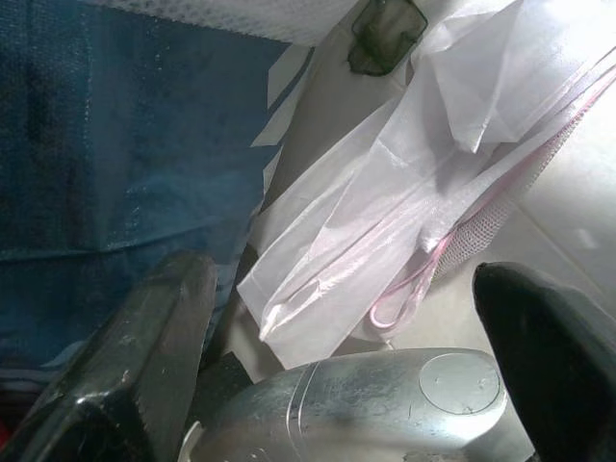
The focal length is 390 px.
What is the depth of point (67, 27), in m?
0.23
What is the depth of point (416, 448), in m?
0.26
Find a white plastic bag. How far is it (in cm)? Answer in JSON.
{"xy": [343, 245], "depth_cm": 50.6}
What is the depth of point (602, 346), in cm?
6.3
